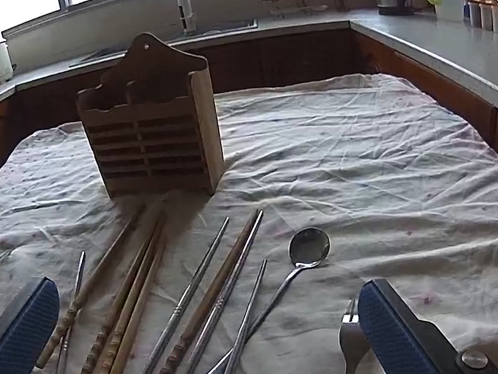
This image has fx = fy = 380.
Suppose a robot must pull the wooden utensil holder near [155, 135], not push it, so it ends up further off-centre in the image. Which side of the wooden utensil holder near [155, 135] should the gripper hold, left or right? Return JSON.
Answer: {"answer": "left"}
If the camera rolled a half turn around its lens axis, which side of the image would the wooden utensil holder near [155, 135] be on, left or right? Return JSON.
Answer: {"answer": "right"}
